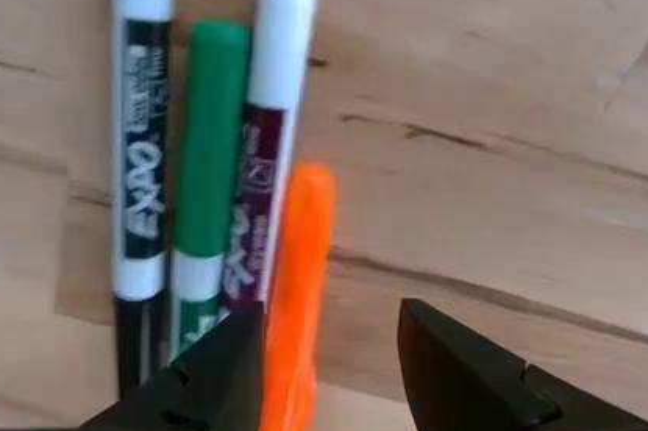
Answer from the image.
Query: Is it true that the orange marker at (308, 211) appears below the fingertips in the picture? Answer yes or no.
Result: no
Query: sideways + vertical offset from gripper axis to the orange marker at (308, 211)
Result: 0.6 cm to the left and 2.2 cm up
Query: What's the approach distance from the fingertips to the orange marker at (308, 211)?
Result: 0.6 cm
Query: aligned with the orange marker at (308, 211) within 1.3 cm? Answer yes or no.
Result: no
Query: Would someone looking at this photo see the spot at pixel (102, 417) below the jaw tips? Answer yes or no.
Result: yes
